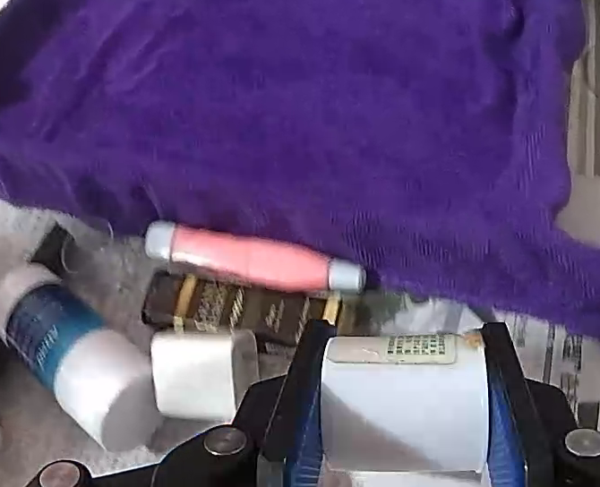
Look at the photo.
Give me the range from the camera to the surface at (453, 252).
[A] 17 centimeters
[B] 32 centimeters
[C] 62 centimeters
-> A
Could you estimate how far the surface at (99, 289) is from the camera?
[A] 23 centimeters
[B] 15 centimeters
-> A
Say the depth of the surface at (151, 2).
[A] 20 centimeters
[B] 32 centimeters
[C] 12 centimeters
-> B
Please determine how far apart the surface at (399, 299) and the surface at (453, 252) are.
[A] 4 centimeters
[B] 5 centimeters
-> A
What's the distance to the surface at (459, 170) from the camera position?
[A] 21 centimeters
[B] 12 centimeters
[C] 6 centimeters
-> A
How far is it from the surface at (151, 2) over to the surface at (459, 170)?
[A] 12 centimeters
[B] 23 centimeters
-> B
